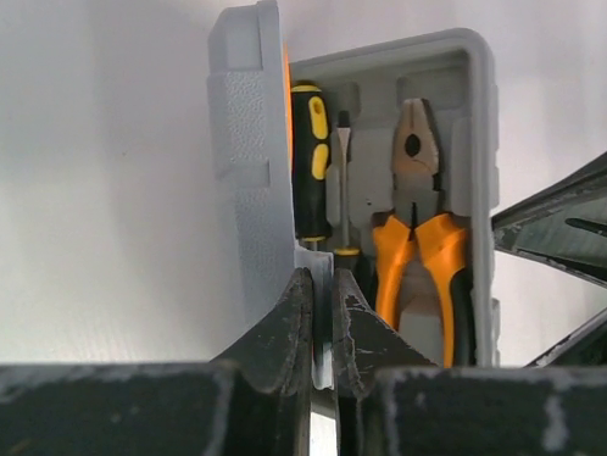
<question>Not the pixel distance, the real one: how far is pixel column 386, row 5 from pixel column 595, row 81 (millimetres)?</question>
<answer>266 millimetres.</answer>
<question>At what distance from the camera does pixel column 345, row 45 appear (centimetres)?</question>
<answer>29.1 centimetres.</answer>
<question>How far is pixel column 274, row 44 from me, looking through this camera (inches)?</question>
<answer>5.9 inches.</answer>
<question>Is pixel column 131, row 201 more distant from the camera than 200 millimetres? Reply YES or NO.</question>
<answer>YES.</answer>
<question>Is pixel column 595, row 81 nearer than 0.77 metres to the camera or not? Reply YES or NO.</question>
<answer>YES.</answer>
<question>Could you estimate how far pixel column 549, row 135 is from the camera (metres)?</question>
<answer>0.409 metres.</answer>
